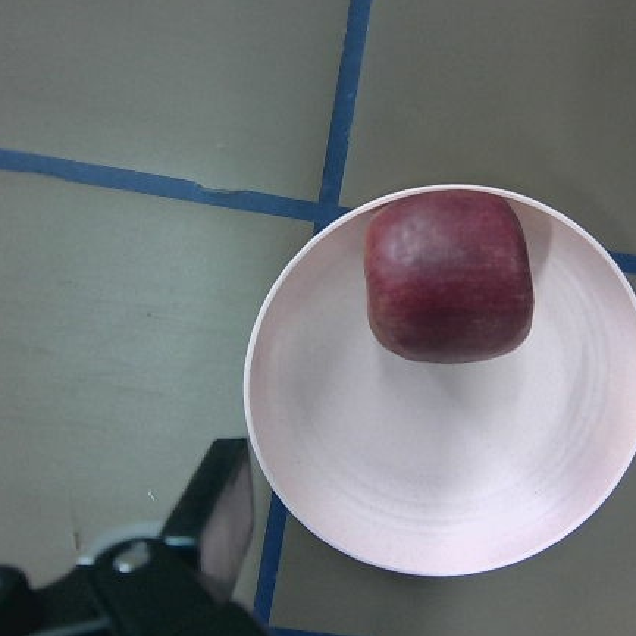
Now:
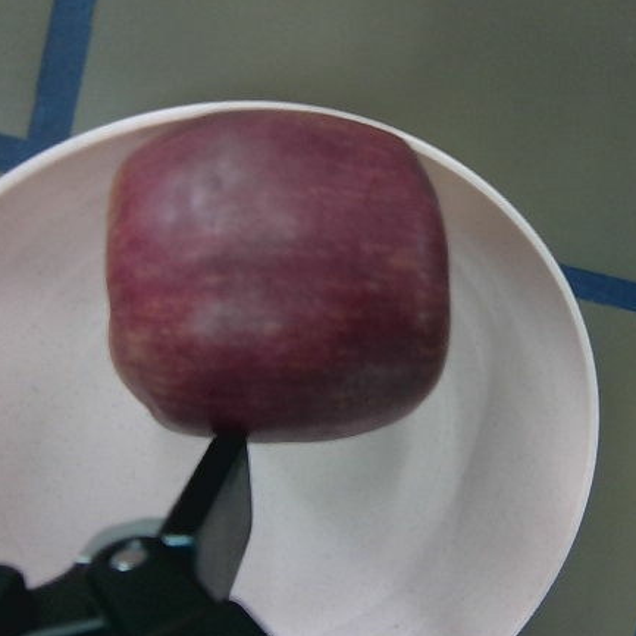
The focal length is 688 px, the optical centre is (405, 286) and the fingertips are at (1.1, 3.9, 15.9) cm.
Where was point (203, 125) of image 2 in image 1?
[405, 202]
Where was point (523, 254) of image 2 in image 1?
[593, 255]
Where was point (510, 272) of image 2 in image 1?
[590, 266]
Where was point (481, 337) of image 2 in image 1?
[574, 307]
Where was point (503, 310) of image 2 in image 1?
[586, 290]
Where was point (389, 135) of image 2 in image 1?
[494, 196]
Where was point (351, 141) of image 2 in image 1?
[473, 201]
